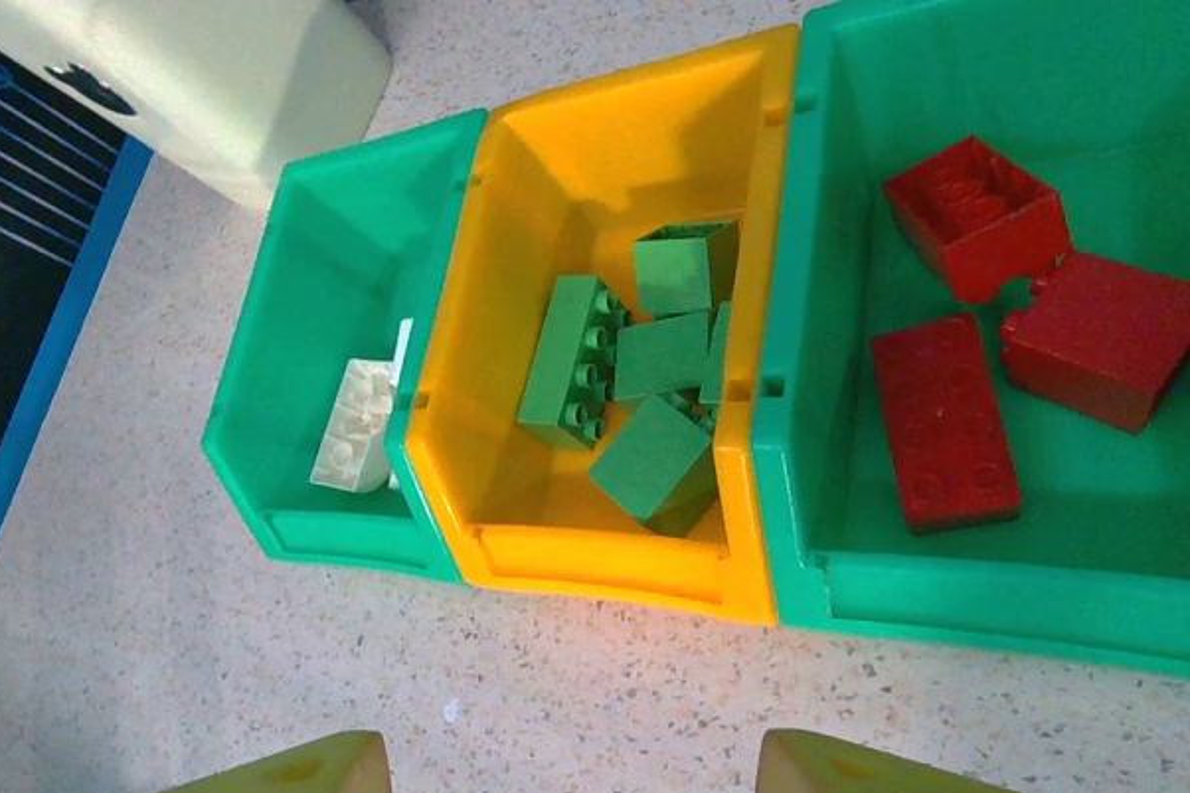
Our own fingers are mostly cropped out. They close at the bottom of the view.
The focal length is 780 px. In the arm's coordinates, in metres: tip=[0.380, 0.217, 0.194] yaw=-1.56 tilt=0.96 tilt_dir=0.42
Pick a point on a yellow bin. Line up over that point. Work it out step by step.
Yellow bin: pixel (586, 167)
Where the gripper would land: (856, 784)
Error right in the image ≈ -0.061 m
Error up in the image ≈ 0.231 m
Image right, in the arm's axes = (cos(yaw), sin(yaw)) = (cos(-1.56), sin(-1.56)) = (0.011, -1.000)
Image up, in the arm's axes = (-sin(yaw), cos(yaw)) = (1.000, 0.011)
Move = error right × image right + error up × image up = -0.061 × (0.011, -1.000) + 0.231 × (1.000, 0.011) = (0.230, 0.064) m
Goal = tip + move = (0.380, 0.217) + (0.230, 0.064) = (0.610, 0.281) m
Length of the move = √(0.230² + 0.064²) = 0.239 m
Already lined up (within 0.02 m)? 0.239 ≥ 0.02, so no
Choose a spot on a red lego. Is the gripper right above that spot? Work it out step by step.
Red lego: pixel (945, 434)
Where the gripper would land: (856, 784)
Error right in the image ≈ 0.045 m
Error up in the image ≈ 0.097 m
Image right, in the arm's axes = (cos(yaw), sin(yaw)) = (cos(-1.56), sin(-1.56)) = (0.011, -1.000)
Image up, in the arm's axes = (-sin(yaw), cos(yaw)) = (1.000, 0.011)
Move = error right × image right + error up × image up = 0.045 × (0.011, -1.000) + 0.097 × (1.000, 0.011) = (0.097, -0.044) m
Goal = tip + move = (0.380, 0.217) + (0.097, -0.044) = (0.477, 0.173) m
Length of the move = √(0.097² + (-0.044)²) = 0.107 m
Lined up (within 0.02 m)? 0.107 ≥ 0.02, so no
